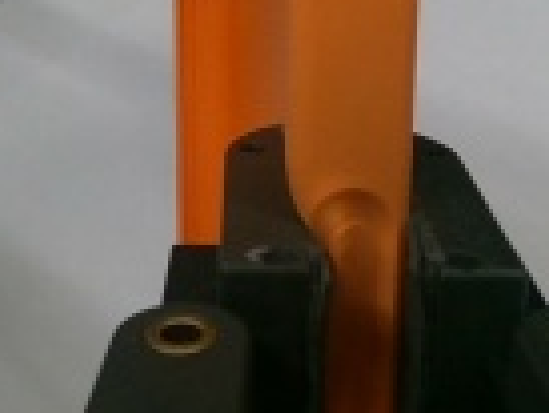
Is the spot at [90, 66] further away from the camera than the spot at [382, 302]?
Yes
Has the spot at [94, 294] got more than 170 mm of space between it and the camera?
Yes
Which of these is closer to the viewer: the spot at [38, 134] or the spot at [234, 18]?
The spot at [234, 18]
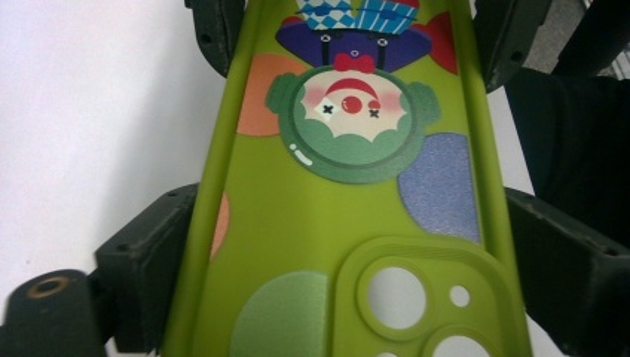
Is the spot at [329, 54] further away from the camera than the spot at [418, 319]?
Yes
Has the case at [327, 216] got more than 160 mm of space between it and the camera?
No
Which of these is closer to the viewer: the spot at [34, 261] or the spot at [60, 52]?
The spot at [34, 261]
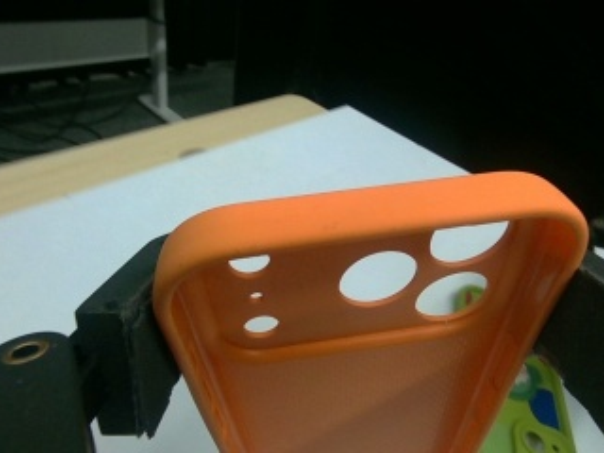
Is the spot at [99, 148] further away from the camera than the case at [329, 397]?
Yes
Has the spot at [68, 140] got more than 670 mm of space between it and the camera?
Yes
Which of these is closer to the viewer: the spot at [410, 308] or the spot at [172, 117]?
The spot at [410, 308]
